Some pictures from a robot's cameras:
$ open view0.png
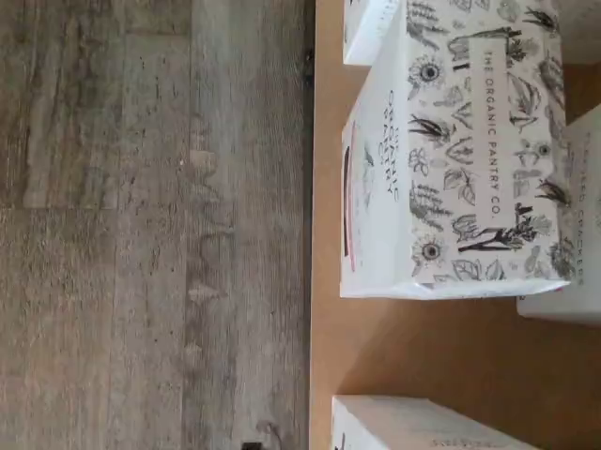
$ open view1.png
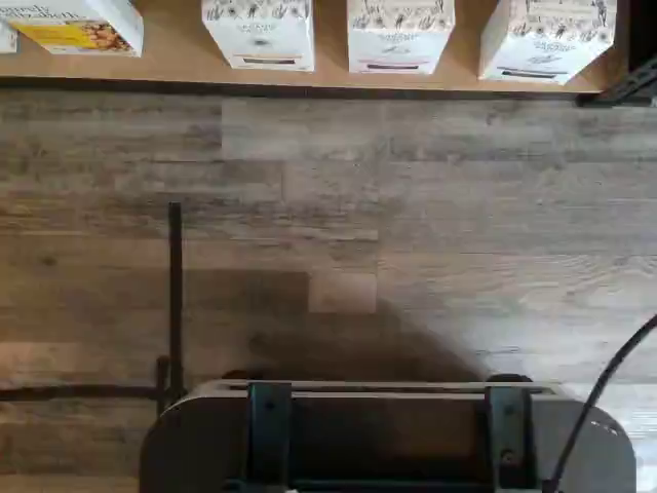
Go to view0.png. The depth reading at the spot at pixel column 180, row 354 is four hundred forty-two millimetres.
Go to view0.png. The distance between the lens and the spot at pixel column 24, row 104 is four hundred fifty-six millimetres.
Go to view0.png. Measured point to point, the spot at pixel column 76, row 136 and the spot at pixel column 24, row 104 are forty-eight millimetres apart.
